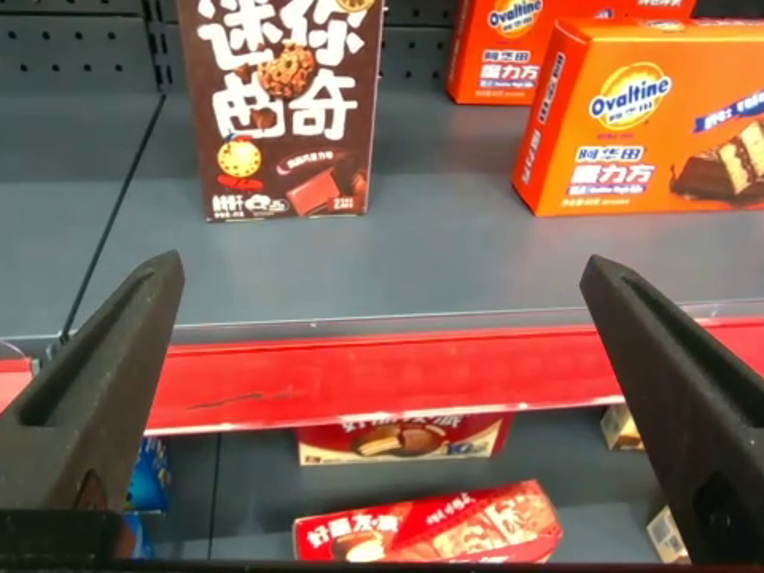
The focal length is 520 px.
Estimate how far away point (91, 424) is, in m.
0.077
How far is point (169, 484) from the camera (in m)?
0.619
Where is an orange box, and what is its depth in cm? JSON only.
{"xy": [686, 112], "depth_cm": 28.2}
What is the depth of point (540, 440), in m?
0.687
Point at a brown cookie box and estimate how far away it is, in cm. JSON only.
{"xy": [280, 104], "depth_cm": 26.9}
